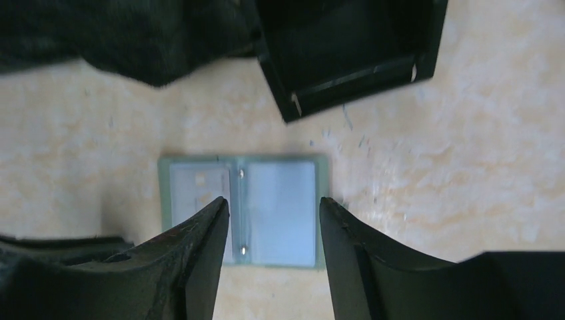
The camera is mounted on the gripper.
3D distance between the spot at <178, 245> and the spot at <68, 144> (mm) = 279
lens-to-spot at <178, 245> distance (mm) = 84
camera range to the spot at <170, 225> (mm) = 283
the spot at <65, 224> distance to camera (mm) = 295
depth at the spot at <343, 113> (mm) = 257
